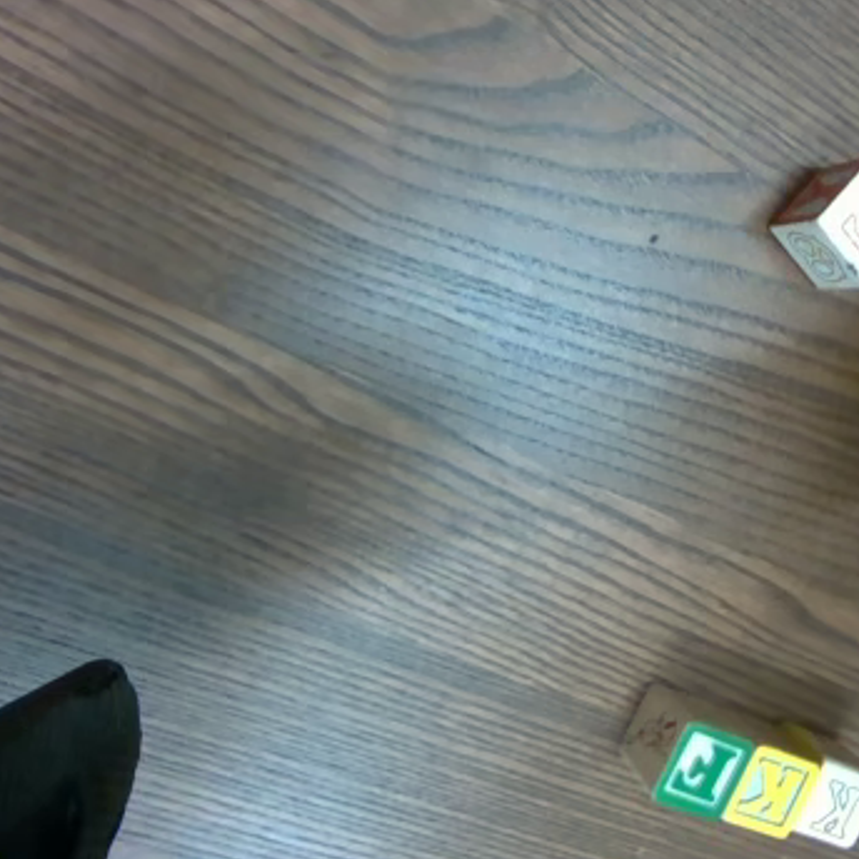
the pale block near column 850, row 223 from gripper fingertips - 21 cm
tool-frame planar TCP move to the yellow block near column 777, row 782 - Right: 8 cm / down: 16 cm
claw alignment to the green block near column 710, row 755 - Right: 5 cm / down: 15 cm
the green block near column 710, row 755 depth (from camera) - 27 cm
